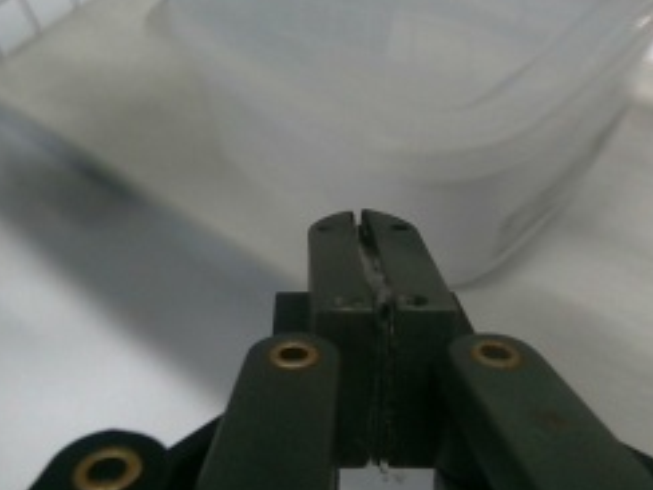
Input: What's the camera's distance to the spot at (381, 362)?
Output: approximately 7.9 cm
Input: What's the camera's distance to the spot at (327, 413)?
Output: approximately 6.1 cm
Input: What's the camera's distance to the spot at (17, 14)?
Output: approximately 32.8 cm
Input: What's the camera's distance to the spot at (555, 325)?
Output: approximately 16.3 cm
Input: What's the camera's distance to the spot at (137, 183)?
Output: approximately 21.6 cm
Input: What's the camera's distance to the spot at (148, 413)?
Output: approximately 17.9 cm
